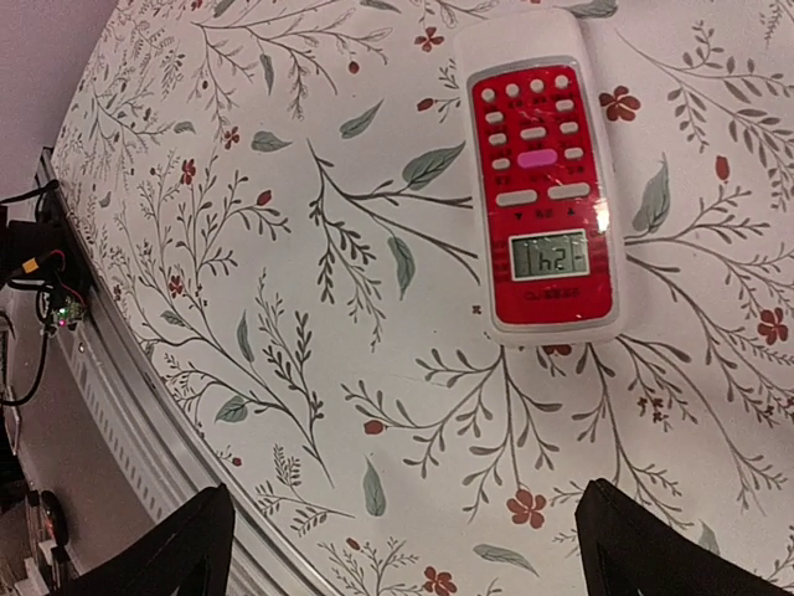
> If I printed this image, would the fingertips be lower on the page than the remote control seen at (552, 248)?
yes
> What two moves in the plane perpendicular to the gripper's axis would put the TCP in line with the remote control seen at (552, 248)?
5.2 centimeters right; 4.3 centimeters up
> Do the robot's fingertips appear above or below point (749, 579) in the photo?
above
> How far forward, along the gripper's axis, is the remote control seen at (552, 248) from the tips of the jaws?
7.0 centimeters
